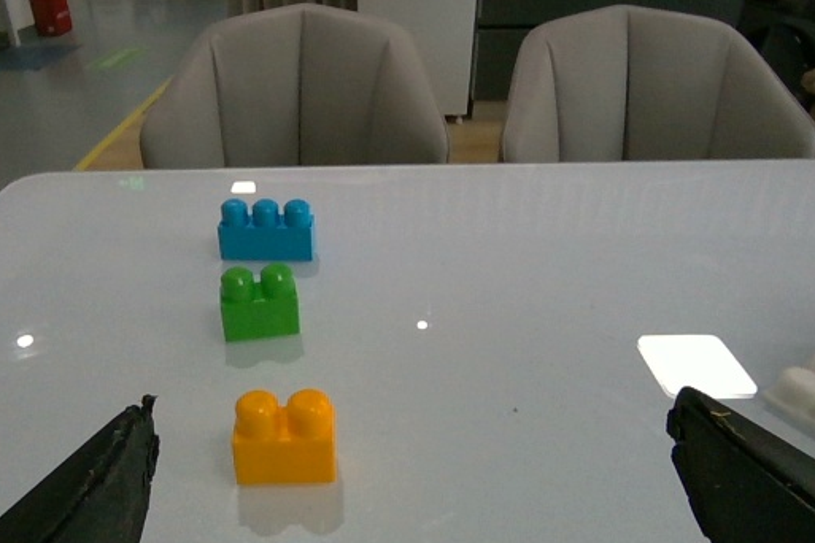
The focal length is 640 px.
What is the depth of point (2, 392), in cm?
49.0
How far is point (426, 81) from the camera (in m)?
1.006
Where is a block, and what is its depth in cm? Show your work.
Pixel: (283, 443)
Edge pixels: (232, 437), (334, 435)
Apparent size = √((334 - 232)² + (437 - 435)²) = 102 px
True size ≈ 6.2 cm
Depth = focal length × true size / apparent size = 640 × 6.2 / 102 = 38.9 cm
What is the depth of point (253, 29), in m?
1.009
